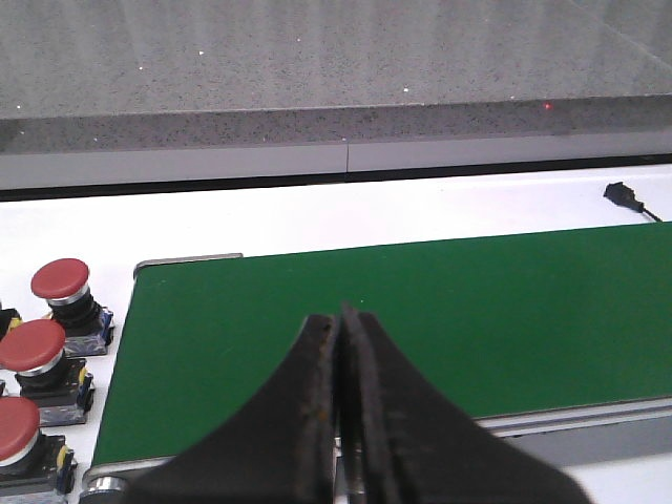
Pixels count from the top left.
In reality, the red button located at <59, 278> is 4cm wide.
